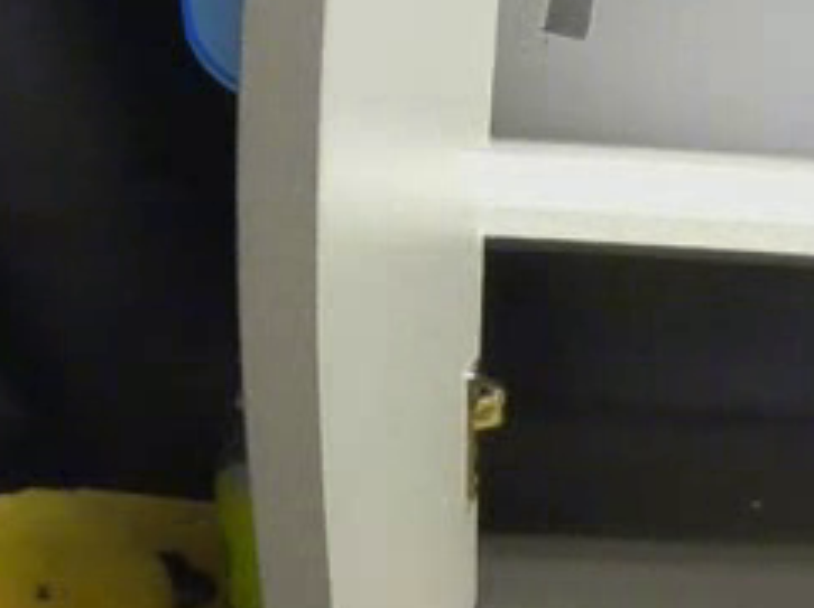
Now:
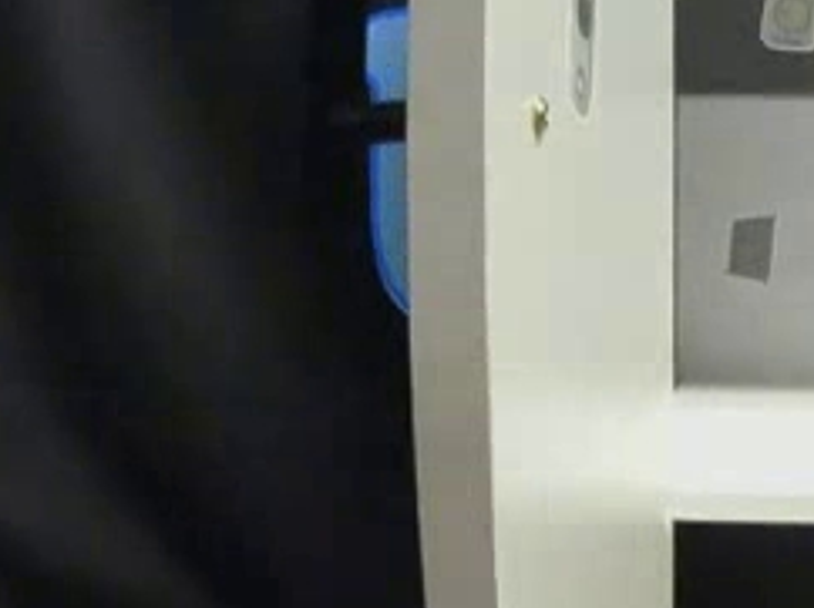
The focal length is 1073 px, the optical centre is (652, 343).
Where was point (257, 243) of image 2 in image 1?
[63, 13]
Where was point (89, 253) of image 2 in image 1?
out of view
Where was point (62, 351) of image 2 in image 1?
out of view
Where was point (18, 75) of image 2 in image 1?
out of view
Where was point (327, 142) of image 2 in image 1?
out of view
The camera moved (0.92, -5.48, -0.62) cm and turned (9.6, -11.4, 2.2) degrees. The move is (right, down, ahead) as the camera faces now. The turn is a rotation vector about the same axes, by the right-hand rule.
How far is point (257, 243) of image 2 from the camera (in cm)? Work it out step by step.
Match in image 1: (63, 13)
Lens distortion: too large to triangulate
Depth ≈ 82.1 cm
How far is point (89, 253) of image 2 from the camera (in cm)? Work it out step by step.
Match in image 1: out of view, so can't triangulate
Depth ≈ 82.4 cm
